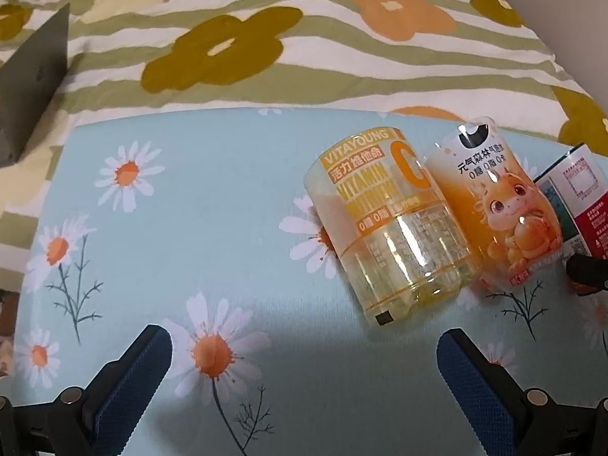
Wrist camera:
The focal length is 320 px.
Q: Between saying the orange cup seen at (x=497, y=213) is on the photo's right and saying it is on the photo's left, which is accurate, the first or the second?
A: the first
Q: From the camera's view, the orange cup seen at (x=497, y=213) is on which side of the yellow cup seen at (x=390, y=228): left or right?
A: right
